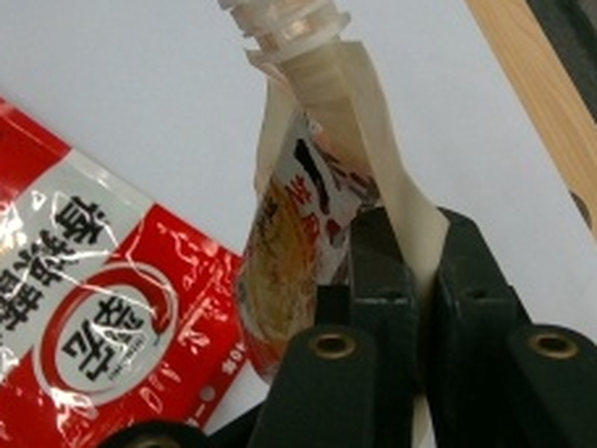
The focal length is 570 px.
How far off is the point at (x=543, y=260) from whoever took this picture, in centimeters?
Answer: Around 41.7 centimeters.
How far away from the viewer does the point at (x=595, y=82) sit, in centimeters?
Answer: Around 131.9 centimeters.
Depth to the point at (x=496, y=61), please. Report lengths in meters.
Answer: Around 0.466 meters.
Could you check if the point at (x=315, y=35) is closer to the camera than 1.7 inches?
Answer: No.
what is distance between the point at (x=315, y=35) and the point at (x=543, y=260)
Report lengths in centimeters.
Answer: Around 37.9 centimeters.
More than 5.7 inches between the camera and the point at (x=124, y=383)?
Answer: Yes.
